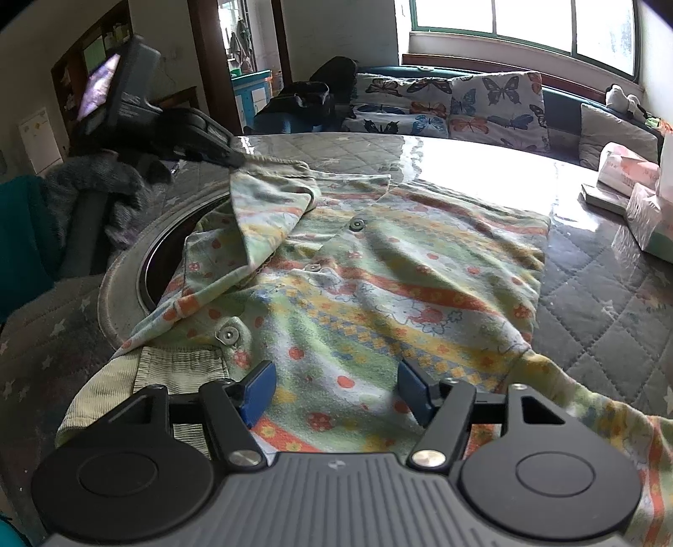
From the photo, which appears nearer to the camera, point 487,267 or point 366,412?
point 366,412

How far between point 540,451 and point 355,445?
104 mm

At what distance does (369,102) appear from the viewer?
1583mm

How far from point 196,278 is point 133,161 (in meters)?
0.112

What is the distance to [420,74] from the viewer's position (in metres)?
1.485

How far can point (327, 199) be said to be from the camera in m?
0.332

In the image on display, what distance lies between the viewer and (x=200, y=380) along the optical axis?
161mm

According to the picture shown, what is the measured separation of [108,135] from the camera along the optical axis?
16.0 cm

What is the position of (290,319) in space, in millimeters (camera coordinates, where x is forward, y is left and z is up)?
(200, 30, -18)

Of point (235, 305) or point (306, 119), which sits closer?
point (235, 305)

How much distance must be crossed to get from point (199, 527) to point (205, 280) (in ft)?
0.708

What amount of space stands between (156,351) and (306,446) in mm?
112

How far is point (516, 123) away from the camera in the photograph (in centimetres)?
132.6

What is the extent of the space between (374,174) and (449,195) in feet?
0.333

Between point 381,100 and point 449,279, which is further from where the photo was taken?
point 381,100

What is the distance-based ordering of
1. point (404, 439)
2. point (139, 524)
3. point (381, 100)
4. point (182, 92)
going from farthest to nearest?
point (182, 92), point (381, 100), point (404, 439), point (139, 524)

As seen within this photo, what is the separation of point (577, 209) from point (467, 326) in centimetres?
26.7

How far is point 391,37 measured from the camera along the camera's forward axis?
4.811 ft

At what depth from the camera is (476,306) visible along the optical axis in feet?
0.591

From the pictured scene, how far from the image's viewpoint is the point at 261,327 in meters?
0.192

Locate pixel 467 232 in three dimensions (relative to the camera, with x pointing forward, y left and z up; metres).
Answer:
(0.255, -0.115, 0.052)

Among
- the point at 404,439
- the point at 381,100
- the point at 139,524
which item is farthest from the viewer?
the point at 381,100

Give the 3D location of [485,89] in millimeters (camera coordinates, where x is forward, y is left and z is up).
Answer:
(1316, -819, 1110)
